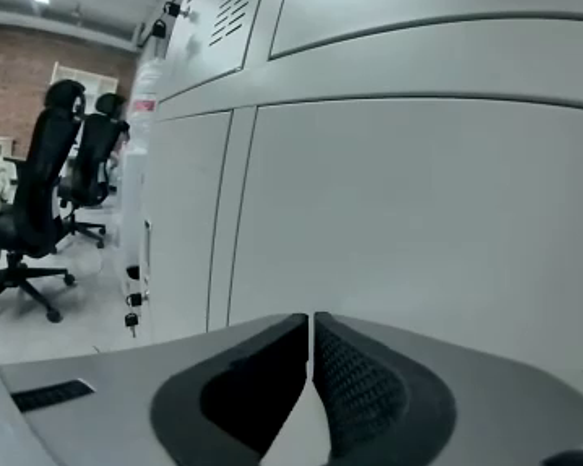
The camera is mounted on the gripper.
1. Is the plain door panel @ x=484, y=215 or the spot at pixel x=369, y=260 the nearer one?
plain door panel @ x=484, y=215
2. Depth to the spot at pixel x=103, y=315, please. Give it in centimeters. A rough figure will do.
120
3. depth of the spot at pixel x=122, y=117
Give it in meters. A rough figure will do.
1.88
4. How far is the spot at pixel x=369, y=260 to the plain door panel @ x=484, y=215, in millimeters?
48
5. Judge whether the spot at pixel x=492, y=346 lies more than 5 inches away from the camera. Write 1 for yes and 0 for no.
0
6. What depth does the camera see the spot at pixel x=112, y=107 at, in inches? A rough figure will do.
67
